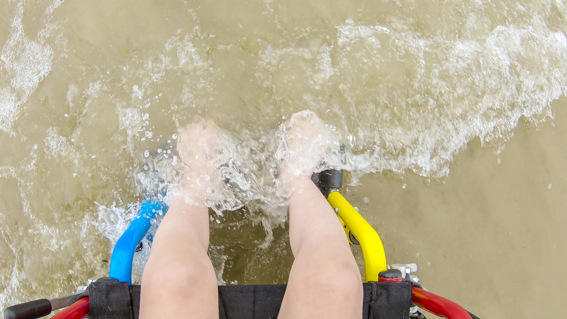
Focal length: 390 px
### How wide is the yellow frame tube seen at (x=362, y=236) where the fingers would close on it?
3.6cm

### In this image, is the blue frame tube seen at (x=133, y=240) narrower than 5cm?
yes

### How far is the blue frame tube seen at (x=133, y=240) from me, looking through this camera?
73.5cm

